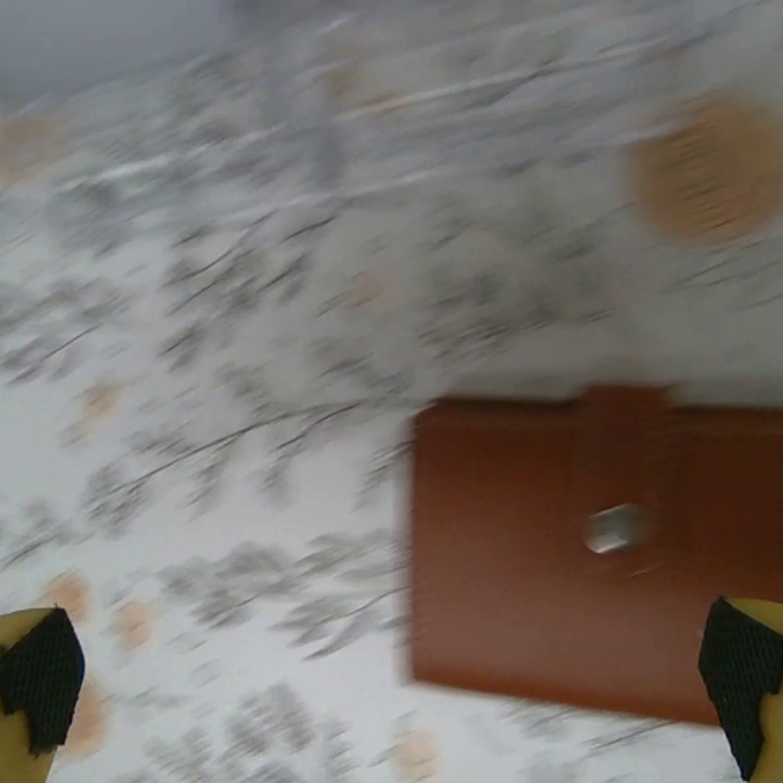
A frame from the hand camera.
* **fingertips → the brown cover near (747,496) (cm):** 9.5
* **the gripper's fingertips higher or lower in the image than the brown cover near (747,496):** lower
